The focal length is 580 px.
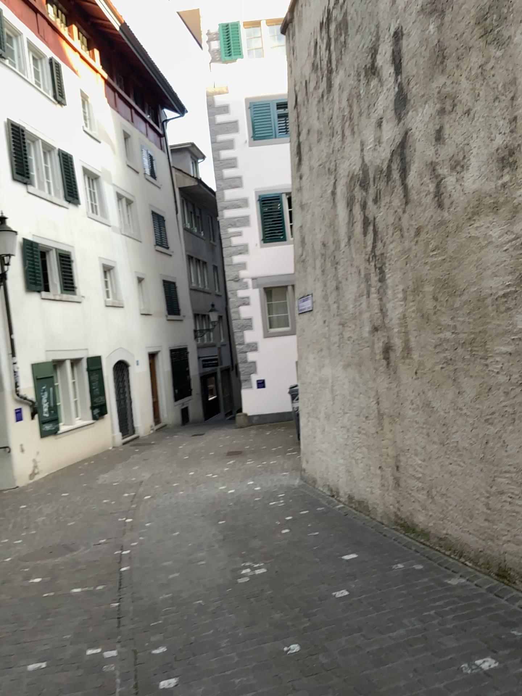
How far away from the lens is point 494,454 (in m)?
3.70

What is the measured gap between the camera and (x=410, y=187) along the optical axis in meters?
4.58

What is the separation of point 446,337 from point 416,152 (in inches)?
56.1

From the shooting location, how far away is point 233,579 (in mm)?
4613

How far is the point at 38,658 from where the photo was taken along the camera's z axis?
3.56 m

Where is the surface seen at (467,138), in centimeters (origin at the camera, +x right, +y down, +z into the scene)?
(133, -129, 373)

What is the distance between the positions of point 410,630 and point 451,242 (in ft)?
8.09

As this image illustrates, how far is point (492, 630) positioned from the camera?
3.12 meters

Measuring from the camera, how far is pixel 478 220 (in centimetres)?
366

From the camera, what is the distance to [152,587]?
15.4ft

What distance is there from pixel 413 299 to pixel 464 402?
1058mm

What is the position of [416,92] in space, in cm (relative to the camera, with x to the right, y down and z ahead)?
(117, -186, 438)

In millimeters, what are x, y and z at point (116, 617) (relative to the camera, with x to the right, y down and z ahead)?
(-1010, 1957, 4129)

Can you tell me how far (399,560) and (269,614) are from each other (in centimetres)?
120

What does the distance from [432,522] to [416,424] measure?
787 millimetres

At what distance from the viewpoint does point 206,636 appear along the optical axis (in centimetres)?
361

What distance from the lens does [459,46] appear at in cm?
381
